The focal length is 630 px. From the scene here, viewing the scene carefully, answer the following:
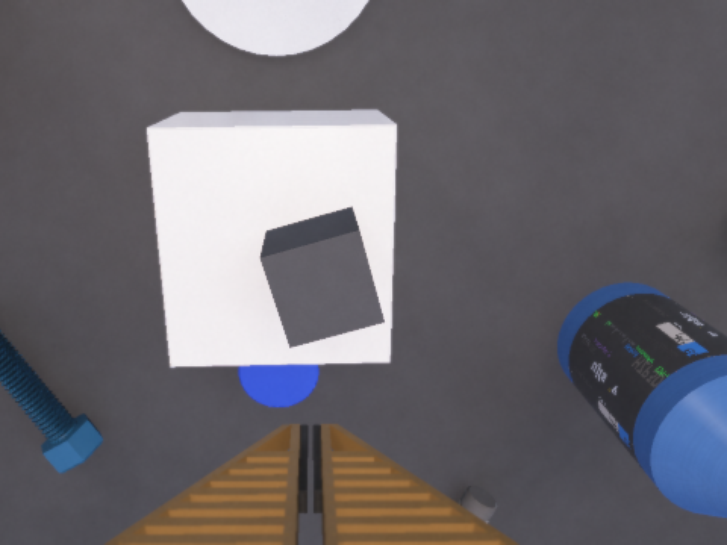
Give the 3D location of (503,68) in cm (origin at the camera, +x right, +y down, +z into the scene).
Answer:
(6.1, -8.9, 27.8)

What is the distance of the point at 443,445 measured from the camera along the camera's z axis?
340mm

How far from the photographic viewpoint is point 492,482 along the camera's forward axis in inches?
13.78

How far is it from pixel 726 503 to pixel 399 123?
19.0cm

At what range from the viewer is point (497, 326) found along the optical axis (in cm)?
31.9

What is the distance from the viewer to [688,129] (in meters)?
0.295

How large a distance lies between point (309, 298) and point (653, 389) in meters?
0.139

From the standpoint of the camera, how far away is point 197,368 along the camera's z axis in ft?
1.025

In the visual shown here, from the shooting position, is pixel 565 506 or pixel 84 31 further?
pixel 565 506

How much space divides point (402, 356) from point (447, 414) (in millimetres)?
42

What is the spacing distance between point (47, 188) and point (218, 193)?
10.8cm

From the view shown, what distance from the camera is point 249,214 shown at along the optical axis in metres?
0.225

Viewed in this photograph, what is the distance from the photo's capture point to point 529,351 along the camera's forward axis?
1.067 ft

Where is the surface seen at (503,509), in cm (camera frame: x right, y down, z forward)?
(7.8, 13.2, 35.7)

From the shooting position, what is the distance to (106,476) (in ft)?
1.078

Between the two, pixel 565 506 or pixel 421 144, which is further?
pixel 565 506

